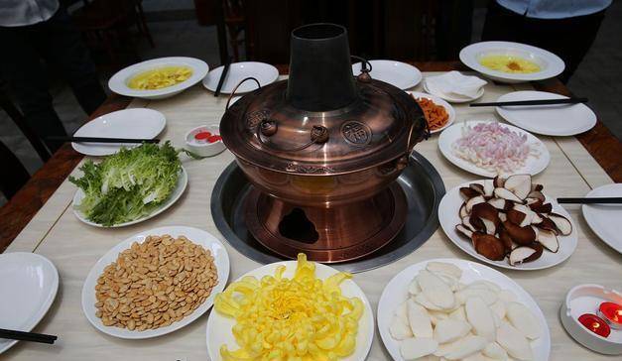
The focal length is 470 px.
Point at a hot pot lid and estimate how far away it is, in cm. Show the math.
Position in the image: (323, 130)
Edges: (222, 134), (425, 126)
Span in the image = sqrt((425 - 222)^2 + (134 - 126)^2) = 203 px
Real span ≈ 29.0 cm
Depth = focal length * real span / span in the image = 470 * 29.0 / 203 = 67.1 cm
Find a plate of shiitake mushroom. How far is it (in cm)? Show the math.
Position in the image: (508, 223)
Edges: (439, 204), (576, 242)
Span in the image = sqrt((576 - 439)^2 + (242 - 204)^2) = 142 px
Real span ≈ 20.7 cm
Depth = focal length * real span / span in the image = 470 * 20.7 / 142 = 68.5 cm
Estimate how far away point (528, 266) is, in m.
0.64
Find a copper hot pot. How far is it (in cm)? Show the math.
Position in the image: (323, 153)
Edges: (319, 24), (327, 260)
Span in the image = sqrt((327 - 319)^2 + (260 - 24)^2) = 236 px
Real span ≈ 34.2 cm
Depth = focal length * real span / span in the image = 470 * 34.2 / 236 = 68.1 cm
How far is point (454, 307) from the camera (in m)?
0.57
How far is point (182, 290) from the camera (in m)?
0.64
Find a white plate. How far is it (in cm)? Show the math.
Position in the image: (141, 238)
Edges: (82, 310), (225, 249)
Span in the image = sqrt((225 - 82)^2 + (310 - 249)^2) = 155 px
Real span ≈ 22.5 cm
Depth = focal length * real span / span in the image = 470 * 22.5 / 155 = 68.2 cm
